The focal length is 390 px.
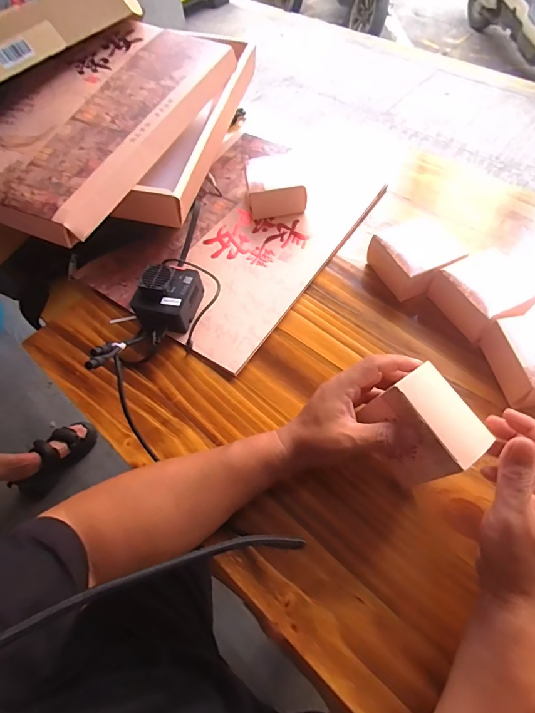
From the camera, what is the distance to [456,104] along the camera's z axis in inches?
87.81

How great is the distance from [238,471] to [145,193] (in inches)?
15.74

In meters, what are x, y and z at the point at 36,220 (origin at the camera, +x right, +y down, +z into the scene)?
(-0.300, -0.177, 0.495)

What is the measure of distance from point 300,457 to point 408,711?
212mm

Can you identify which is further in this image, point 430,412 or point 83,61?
point 83,61

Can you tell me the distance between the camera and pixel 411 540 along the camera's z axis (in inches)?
15.09

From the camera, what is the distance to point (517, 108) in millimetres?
2135

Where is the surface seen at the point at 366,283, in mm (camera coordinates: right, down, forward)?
(143, -106, 551)

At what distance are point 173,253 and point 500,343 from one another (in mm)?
468

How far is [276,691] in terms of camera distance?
35.76 inches

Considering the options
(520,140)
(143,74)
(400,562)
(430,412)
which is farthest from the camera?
(520,140)

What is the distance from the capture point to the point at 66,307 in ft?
1.88

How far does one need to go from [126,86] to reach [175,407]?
1.587ft

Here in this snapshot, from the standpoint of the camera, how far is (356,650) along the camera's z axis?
0.34 m

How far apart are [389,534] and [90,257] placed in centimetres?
56.4

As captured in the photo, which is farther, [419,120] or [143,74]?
[419,120]

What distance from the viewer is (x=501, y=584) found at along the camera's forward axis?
0.927 feet

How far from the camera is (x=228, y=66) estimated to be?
0.61 metres

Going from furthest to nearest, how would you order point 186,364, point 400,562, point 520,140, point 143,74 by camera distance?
1. point 520,140
2. point 143,74
3. point 186,364
4. point 400,562

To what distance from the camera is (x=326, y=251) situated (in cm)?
57.8

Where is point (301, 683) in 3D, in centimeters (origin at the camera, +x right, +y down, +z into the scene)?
(7.9, 75.4, 90.8)

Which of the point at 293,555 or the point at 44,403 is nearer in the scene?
the point at 293,555

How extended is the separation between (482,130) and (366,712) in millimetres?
2572
